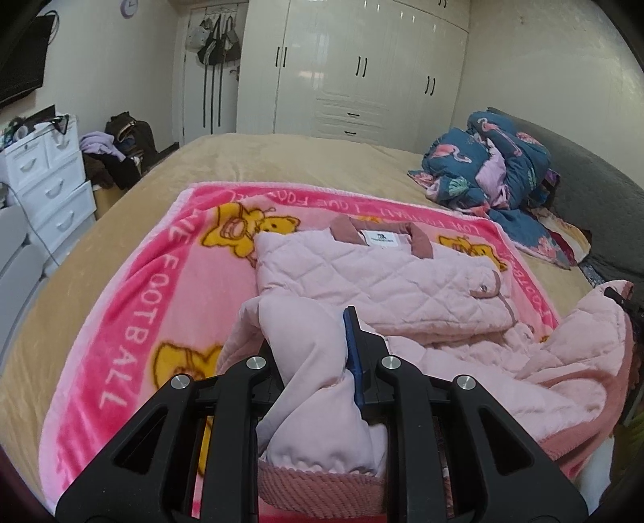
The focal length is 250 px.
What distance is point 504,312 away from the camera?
1.133 ft

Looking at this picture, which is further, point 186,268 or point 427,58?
point 427,58

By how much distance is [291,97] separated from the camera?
2096 mm

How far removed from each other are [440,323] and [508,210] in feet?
2.882

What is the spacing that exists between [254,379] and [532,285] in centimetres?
79.6

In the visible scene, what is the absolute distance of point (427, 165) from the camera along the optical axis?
1104mm

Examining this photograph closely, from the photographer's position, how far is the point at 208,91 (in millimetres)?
2338

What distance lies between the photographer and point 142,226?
513mm

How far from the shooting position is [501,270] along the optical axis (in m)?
0.562

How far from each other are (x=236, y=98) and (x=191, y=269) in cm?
293.6

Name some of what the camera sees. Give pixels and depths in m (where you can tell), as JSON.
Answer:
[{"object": "pale pink quilted jacket", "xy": [387, 282], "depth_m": 0.367}, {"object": "grey headboard", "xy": [592, 177]}, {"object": "blue flamingo-print duvet", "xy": [491, 161], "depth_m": 0.883}, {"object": "pink teddy-bear blanket", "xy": [133, 306], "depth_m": 0.324}]

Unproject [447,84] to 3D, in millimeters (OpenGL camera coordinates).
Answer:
(1428, 1955, -2039)

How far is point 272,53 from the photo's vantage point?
176.1 centimetres

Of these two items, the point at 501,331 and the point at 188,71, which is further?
the point at 188,71

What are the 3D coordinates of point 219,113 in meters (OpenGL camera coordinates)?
(-1.277, 1.803, -2.556)

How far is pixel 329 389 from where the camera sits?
0.062m

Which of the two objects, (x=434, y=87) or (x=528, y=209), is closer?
(x=528, y=209)

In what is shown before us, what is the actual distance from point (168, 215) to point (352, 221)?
467mm
